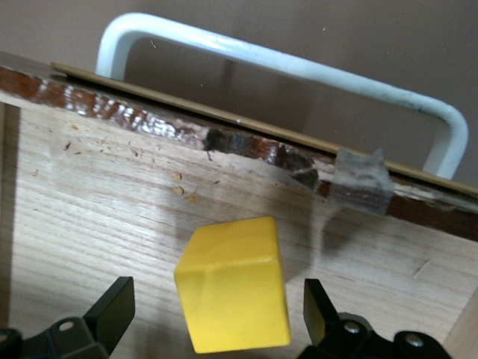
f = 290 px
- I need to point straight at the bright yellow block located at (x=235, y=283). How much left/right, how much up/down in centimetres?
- right: 0.8 cm / up: 1.7 cm
